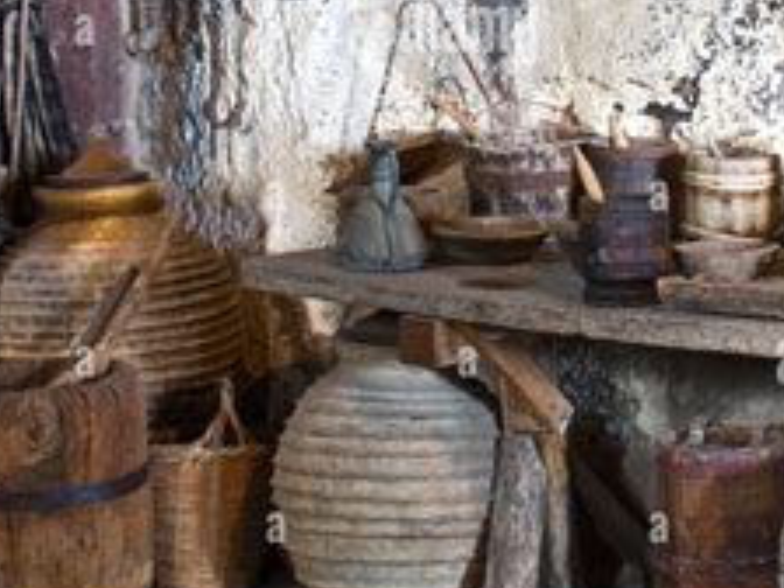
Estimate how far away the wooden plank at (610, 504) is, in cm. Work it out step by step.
Edge pixels: (569, 461), (648, 560)
Actual size ≈ 30.1 cm
Size in pixels = √((648 − 569)² + (560 − 461)²) = 127 px
Focal length ≈ 1980 px
Depth = focal length × actual size ÷ size in pixels = 1980 × 30.1 ÷ 127 = 469.3 cm
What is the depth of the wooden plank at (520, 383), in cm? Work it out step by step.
Edge pixels: (452, 326), (566, 431)
Actual size ≈ 35.3 cm
Size in pixels = √((566 − 452)² + (431 − 326)²) = 155 px
Depth = focal length × actual size ÷ size in pixels = 1980 × 35.3 ÷ 155 = 450.9 cm
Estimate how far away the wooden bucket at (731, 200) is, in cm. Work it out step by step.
Edge pixels: (680, 196), (782, 196)
Actual size ≈ 24.2 cm
Size in pixels = 782 − 680 = 102 px
Depth = focal length × actual size ÷ size in pixels = 1980 × 24.2 ÷ 102 = 469.8 cm
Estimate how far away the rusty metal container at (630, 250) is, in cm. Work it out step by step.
Edge pixels: (624, 195), (624, 305)
Actual size ≈ 24.4 cm
Size in pixels = 305 − 195 = 110 px
Depth = focal length × actual size ÷ size in pixels = 1980 × 24.4 ÷ 110 = 439.2 cm
